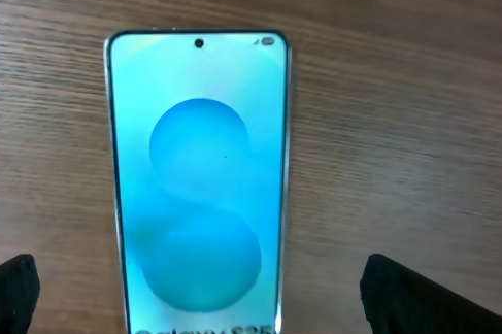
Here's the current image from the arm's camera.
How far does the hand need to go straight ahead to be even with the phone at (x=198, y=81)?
Approximately 6 cm.

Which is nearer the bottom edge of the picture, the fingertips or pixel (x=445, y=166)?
The fingertips.

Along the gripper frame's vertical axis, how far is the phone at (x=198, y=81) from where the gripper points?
Up 4 cm.

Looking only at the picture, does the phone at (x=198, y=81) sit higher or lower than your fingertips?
Higher.

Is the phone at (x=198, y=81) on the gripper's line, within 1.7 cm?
no

